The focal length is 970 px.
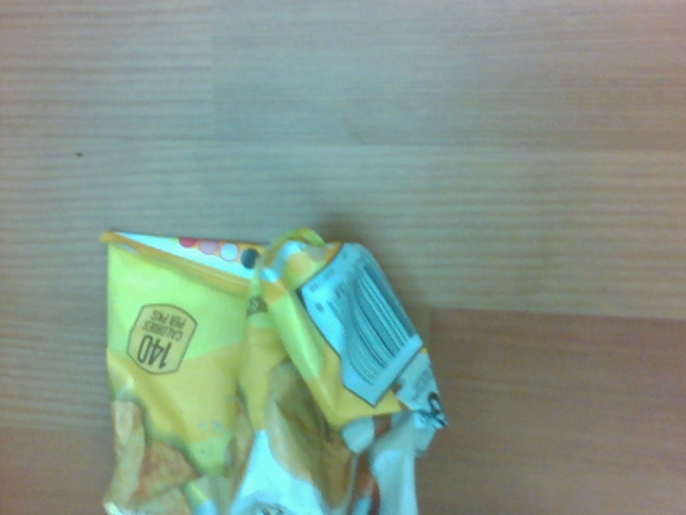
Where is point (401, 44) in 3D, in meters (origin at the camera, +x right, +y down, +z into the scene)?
(0.015, -0.057, 0.268)

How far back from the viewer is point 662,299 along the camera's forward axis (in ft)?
0.877

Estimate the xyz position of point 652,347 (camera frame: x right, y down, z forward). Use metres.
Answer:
(0.083, 0.024, 0.269)

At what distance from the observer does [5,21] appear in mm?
278

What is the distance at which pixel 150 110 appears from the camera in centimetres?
27.7

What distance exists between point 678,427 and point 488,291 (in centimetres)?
6.2

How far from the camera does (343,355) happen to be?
23.2 centimetres

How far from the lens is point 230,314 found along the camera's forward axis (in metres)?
0.267

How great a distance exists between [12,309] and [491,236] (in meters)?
0.142

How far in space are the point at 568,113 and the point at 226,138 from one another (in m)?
0.093

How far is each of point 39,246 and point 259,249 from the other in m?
0.067

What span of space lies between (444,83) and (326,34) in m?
0.035

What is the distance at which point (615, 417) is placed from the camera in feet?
0.892

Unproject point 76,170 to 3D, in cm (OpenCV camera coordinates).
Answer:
(-7.7, -2.5, 28.1)

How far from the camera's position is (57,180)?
0.282 meters

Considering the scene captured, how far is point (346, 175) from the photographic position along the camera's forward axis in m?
0.273

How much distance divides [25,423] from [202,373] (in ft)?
0.228

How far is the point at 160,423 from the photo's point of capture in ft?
0.861
